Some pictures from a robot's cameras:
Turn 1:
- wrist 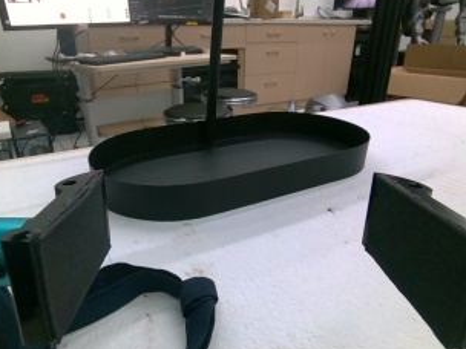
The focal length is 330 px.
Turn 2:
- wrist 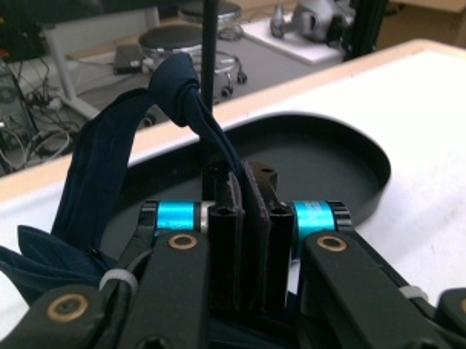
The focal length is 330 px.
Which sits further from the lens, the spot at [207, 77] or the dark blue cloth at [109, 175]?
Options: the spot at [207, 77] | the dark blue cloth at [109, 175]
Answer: the spot at [207, 77]
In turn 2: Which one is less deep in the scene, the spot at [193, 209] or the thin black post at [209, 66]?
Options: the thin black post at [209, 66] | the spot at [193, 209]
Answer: the spot at [193, 209]
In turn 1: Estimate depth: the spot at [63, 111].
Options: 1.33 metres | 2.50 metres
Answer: 2.50 metres
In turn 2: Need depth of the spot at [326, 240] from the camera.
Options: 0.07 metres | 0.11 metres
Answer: 0.07 metres
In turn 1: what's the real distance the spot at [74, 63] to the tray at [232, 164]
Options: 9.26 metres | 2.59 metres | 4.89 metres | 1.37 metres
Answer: 1.37 metres
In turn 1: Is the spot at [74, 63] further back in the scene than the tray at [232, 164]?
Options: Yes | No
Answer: Yes
